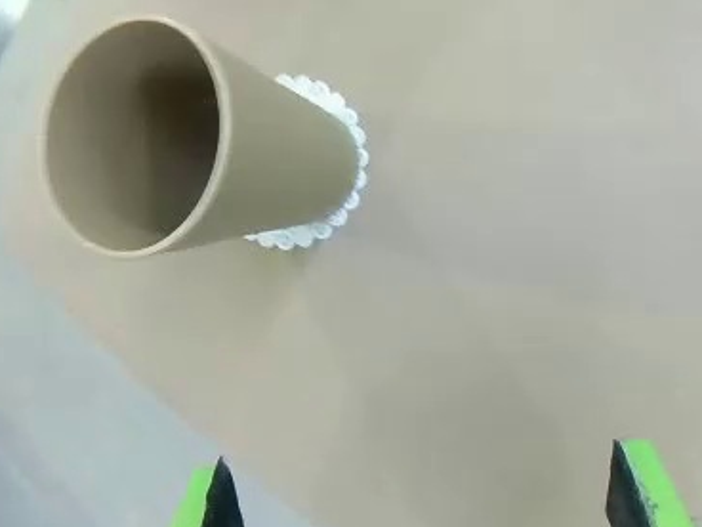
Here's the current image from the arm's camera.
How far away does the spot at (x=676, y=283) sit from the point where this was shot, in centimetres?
31.9 centimetres
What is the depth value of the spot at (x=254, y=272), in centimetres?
39.6 centimetres
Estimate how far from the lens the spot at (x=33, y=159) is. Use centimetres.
45.1 centimetres
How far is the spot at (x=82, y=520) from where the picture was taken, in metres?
1.578 metres
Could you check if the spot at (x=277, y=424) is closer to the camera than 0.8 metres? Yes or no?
yes
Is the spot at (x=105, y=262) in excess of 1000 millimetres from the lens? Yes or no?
no
